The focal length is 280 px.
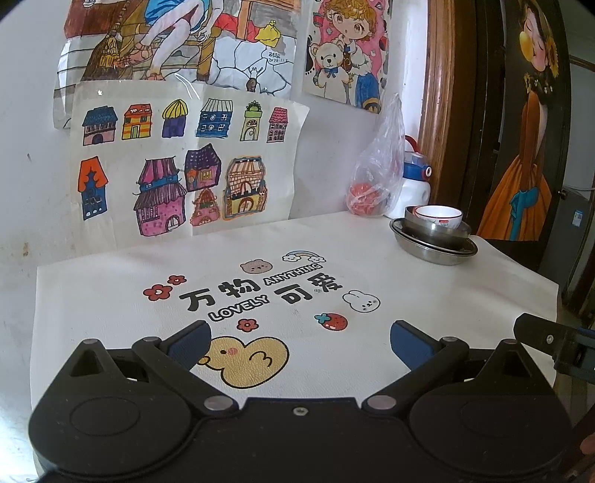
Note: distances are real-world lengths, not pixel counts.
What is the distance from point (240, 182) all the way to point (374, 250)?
9.39 inches

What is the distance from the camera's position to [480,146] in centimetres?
68.1

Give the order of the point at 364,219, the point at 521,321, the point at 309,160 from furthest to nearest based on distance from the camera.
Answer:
the point at 364,219
the point at 309,160
the point at 521,321

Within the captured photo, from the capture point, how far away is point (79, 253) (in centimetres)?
29.1

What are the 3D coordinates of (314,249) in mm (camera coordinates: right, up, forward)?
(23, 11, 408)

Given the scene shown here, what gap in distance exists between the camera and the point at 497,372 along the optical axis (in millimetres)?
63

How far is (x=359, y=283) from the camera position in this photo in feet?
1.085

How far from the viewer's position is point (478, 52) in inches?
21.07

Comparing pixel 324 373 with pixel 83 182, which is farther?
pixel 83 182

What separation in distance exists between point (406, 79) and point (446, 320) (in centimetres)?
62.8

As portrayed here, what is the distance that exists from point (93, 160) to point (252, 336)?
0.291 m

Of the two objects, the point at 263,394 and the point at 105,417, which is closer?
the point at 105,417

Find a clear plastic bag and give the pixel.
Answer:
[379,171]

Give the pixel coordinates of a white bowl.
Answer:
(438,216)

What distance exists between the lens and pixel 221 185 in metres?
0.405

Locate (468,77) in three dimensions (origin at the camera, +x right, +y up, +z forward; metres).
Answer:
(0.468, 0.497, 0.544)

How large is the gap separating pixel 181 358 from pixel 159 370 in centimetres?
3.4

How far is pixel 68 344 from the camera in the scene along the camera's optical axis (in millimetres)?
169

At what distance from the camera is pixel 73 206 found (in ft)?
0.875
